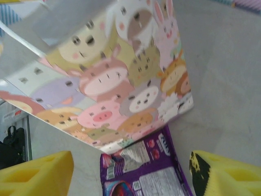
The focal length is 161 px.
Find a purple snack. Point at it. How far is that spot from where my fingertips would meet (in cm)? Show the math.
Where the fingertips would meet: at (131, 159), depth ≈ 9.3 cm
Purple snack: at (151, 171), depth ≈ 27.1 cm
Ahead = object depth − fingertip depth = 27.1 − 9.3 = 17.8 cm
Right of the fingertips ≈ 3.7 cm
Down from the fingertips ≈ 8.9 cm
Distance = √(ahead² + right² + down²) = √(17.8² + 3.7² + 8.9²) = 20.2 cm
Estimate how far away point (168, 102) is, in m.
0.273
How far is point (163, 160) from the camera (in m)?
0.279
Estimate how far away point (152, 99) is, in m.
0.239
